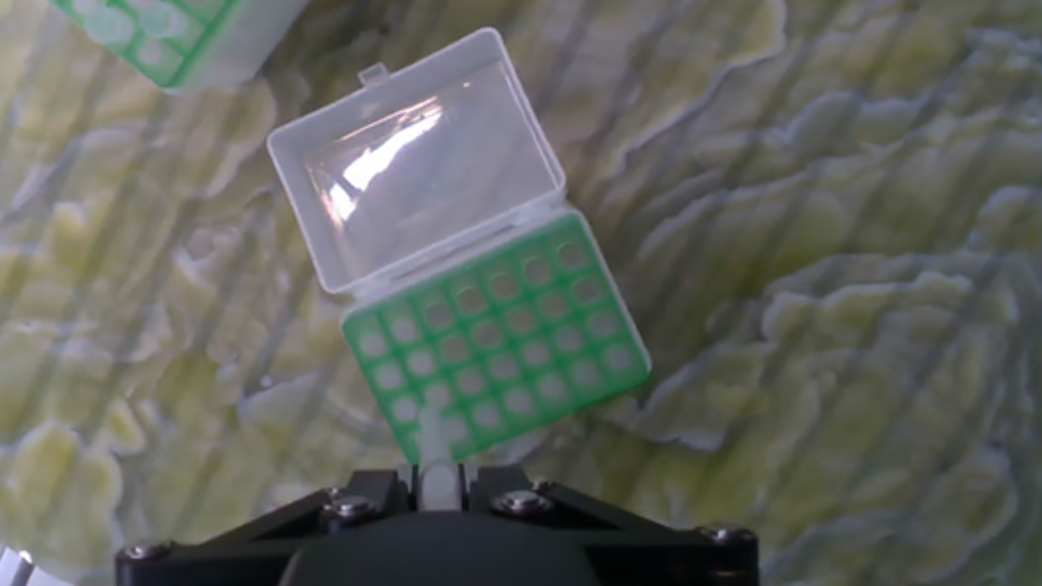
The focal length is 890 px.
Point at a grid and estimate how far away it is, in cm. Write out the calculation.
Position in the image: (498, 344)
Endpoints: (379, 402), (616, 293)
Size in the image = √((616 - 379)² + (402 - 293)²) = 261 px
True size ≈ 12.2 cm
Depth = focal length · true size / size in the image = 890 · 12.2 / 261 = 41.6 cm
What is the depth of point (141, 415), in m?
0.574
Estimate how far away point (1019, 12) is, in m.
0.503
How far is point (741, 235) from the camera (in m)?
0.531
